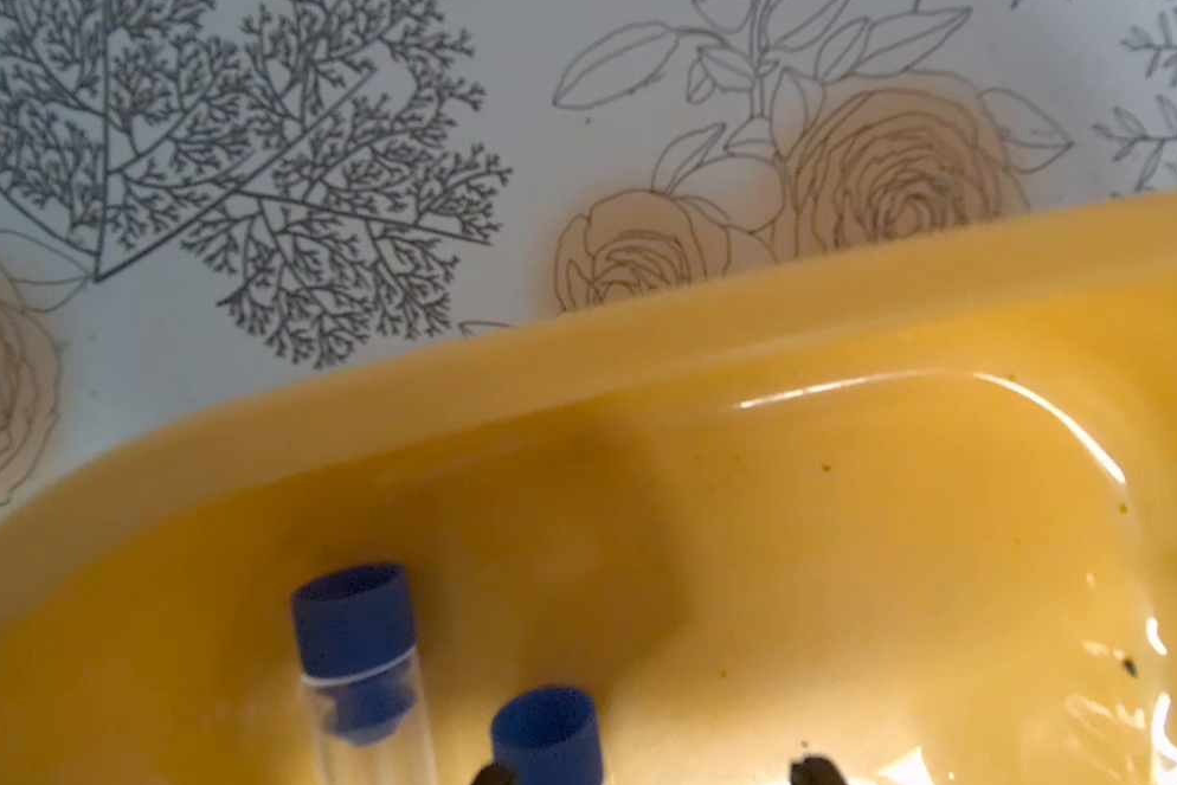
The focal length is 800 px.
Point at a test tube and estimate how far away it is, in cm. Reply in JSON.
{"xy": [352, 609], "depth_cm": 11.1}
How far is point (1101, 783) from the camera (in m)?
0.128
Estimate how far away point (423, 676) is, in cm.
12.0
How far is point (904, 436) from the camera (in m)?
0.123
